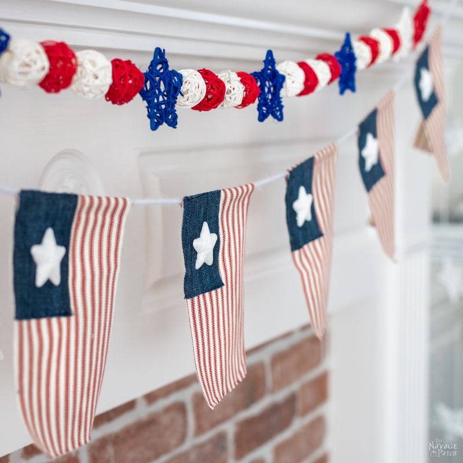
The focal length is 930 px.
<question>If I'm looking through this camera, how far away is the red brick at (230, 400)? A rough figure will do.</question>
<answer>~129 cm.</answer>
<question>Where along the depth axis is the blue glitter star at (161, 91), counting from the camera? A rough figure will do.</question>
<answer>~82 cm.</answer>
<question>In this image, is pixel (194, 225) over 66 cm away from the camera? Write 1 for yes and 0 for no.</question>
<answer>1</answer>
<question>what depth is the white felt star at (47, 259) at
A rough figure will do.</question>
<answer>~77 cm.</answer>
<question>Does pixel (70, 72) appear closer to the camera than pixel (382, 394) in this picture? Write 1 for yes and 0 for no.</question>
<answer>1</answer>
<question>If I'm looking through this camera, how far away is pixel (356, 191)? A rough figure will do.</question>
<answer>~126 cm.</answer>
